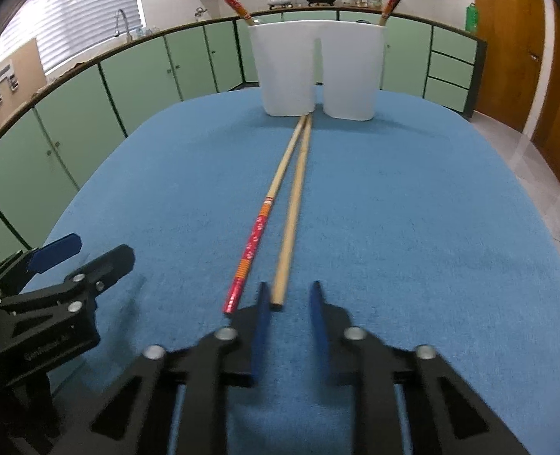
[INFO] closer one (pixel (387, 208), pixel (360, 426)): pixel (360, 426)
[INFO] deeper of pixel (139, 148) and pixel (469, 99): pixel (469, 99)
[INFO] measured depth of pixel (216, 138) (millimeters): 253
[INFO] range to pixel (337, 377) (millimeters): 65
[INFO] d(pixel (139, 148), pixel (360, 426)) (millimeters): 365
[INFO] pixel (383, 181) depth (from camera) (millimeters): 178
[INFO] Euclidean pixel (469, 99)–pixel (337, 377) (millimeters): 2161
